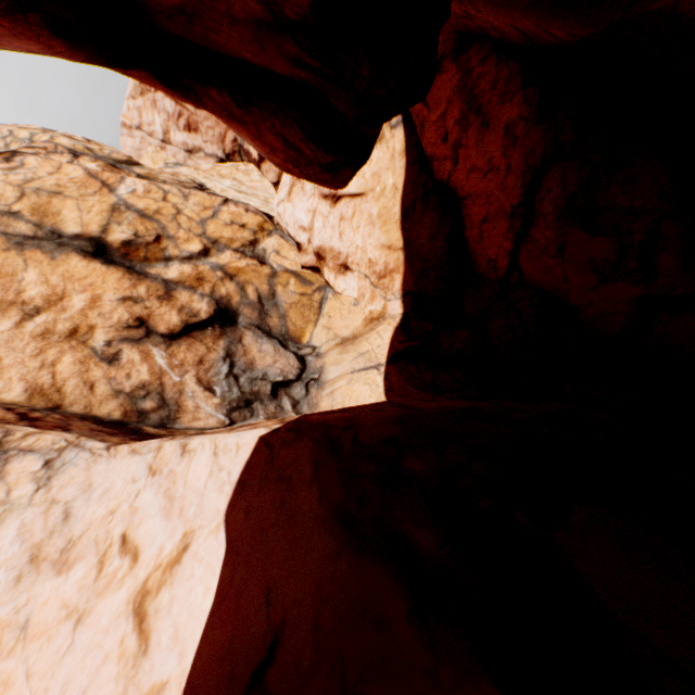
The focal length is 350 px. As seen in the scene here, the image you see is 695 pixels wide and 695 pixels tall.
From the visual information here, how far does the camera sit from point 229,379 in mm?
13742

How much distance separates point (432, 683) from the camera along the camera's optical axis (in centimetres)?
271

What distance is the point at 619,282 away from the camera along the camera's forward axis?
9.18m

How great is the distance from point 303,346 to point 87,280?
854cm

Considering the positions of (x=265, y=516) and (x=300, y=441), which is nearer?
(x=265, y=516)

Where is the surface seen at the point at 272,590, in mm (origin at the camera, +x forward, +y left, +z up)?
(3760, 817, -2626)

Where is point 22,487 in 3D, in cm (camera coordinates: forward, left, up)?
(730, 683, -293)

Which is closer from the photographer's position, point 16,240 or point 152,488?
point 152,488

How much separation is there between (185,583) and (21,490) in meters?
5.56

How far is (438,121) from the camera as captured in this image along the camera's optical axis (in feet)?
37.4

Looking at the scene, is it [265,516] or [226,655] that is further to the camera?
[265,516]

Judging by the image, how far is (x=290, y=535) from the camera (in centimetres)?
404

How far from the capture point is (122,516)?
6016 millimetres

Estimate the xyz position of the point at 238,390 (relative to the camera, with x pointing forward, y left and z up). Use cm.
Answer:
(1373, 431, -169)

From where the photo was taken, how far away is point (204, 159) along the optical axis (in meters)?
30.1

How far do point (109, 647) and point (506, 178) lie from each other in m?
13.2

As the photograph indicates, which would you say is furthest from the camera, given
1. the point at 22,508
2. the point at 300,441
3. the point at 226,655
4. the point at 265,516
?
the point at 22,508

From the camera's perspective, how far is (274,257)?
16031 mm

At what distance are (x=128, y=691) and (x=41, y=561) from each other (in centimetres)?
373

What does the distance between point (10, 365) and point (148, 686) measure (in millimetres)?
11410

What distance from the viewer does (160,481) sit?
241 inches

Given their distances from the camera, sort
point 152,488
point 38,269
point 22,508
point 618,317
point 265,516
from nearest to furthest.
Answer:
point 265,516, point 152,488, point 22,508, point 618,317, point 38,269

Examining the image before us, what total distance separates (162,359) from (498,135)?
43.8 feet
